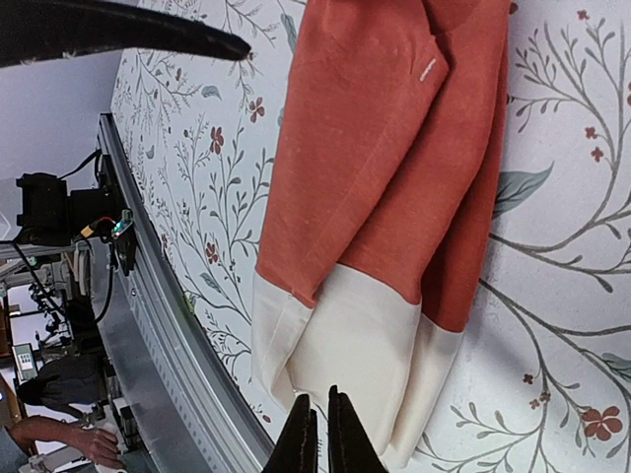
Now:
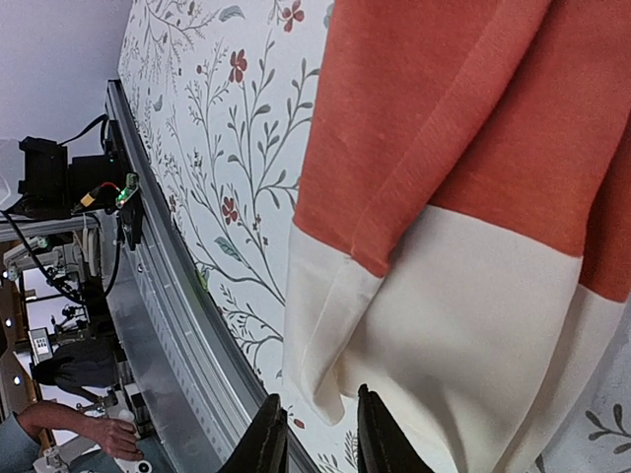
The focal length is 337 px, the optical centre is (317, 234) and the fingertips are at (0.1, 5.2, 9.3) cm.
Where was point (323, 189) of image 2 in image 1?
[273, 251]
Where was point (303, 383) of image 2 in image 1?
[263, 382]
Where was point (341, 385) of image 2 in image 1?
[293, 382]
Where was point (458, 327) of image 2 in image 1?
[360, 342]
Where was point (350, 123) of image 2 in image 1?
[289, 211]
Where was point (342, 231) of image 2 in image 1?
[286, 279]
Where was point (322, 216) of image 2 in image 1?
[273, 268]
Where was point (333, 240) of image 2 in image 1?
[281, 284]
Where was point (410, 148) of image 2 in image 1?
[323, 231]
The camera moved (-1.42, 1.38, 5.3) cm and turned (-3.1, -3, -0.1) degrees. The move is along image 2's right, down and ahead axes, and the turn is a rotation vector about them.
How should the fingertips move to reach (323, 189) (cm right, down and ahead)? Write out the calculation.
Same point in image 1: (273, 251)
Lens distortion: small
With the camera's turn undone = (273, 251) rotated by (3.1, 3, 0.1) degrees = (291, 233)
Disparity in y = 233 - 189 = 44 px
Pixels from centre = 233 - 234 = -1 px
Depth = (focal length * move down - pixels from centre * move ahead) / disparity = (337 * 1.38 - (-1) * 5.3) / 44 = (465.06 - (-5.3)) / 44 = 470.36 / 44 = 10.7 cm
Right of the camera = (x - centre x) * depth / focal length = (323 - 317) * 10.7 / 337 = 0.2 cm
Down from the camera = (y - centre y) * depth / focal length = (189 - 234) * 10.7 / 337 = -1.4 cm
From the fingertips = (right, down, depth) - fingertips = (0.2, -1.4, 10.7) - (0.1, 5.2, 9.3) = (0.1, -6.6, 1.4) cm
Between the fingers? no
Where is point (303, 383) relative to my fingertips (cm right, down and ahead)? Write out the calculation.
Same point in image 1: (263, 382)
Lens distortion: too large to triangulate
Depth by eye ≈ 11.6 cm
Right of the camera ≈ -0.5 cm
Down from the camera ≈ 5.5 cm
From the fingertips = (right, down, depth) - fingertips = (-0.5, 5.5, 11.6) - (0.1, 5.2, 9.3) = (-0.6, 0.3, 2.3) cm
Between the fingers? no
